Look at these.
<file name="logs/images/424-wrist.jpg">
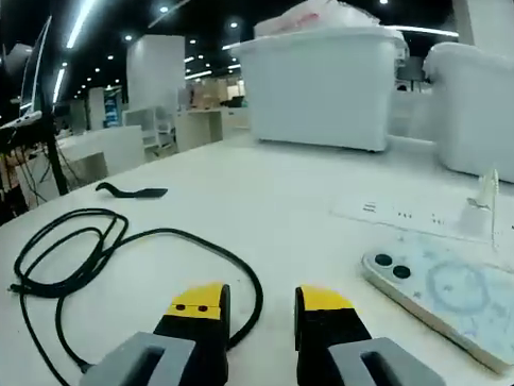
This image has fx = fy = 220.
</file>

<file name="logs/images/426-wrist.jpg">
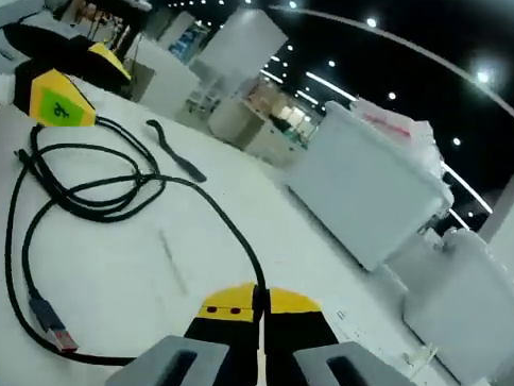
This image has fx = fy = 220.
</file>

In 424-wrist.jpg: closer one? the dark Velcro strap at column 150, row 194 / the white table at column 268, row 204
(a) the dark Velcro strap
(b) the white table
(b)

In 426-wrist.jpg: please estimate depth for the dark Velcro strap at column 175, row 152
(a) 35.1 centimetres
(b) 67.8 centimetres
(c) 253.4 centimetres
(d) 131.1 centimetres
(a)

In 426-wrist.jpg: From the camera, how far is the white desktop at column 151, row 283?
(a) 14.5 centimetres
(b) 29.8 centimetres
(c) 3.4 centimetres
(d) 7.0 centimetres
(a)

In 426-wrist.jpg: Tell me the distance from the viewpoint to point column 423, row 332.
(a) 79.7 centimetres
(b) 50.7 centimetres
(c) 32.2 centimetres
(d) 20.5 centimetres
(c)

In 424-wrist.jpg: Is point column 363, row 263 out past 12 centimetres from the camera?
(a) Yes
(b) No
(a)

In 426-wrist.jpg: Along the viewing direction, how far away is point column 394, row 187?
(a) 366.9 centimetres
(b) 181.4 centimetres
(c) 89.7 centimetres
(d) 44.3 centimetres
(d)

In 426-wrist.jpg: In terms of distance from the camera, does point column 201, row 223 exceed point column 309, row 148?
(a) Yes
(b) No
(b)

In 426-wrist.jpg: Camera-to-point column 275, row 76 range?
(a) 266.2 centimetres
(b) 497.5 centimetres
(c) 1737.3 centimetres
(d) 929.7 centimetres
(b)

